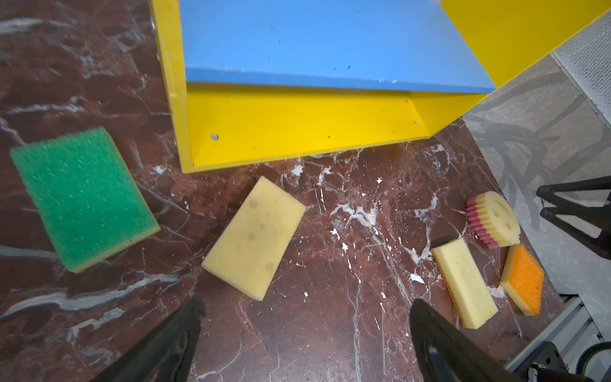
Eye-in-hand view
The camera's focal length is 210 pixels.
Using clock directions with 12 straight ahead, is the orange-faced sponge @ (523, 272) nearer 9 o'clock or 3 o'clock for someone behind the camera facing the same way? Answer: 3 o'clock
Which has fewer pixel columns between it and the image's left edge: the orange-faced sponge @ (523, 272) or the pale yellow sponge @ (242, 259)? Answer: the pale yellow sponge
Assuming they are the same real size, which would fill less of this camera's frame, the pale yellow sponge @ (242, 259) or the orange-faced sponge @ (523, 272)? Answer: the orange-faced sponge
